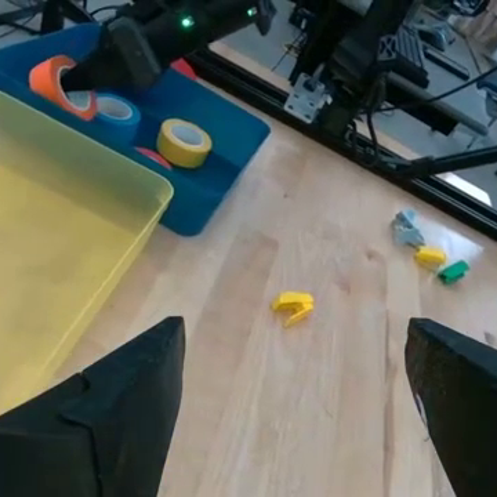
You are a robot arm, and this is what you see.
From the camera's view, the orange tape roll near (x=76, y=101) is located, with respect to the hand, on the left.
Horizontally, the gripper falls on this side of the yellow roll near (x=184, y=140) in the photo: right
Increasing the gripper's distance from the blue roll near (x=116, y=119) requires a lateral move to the right.
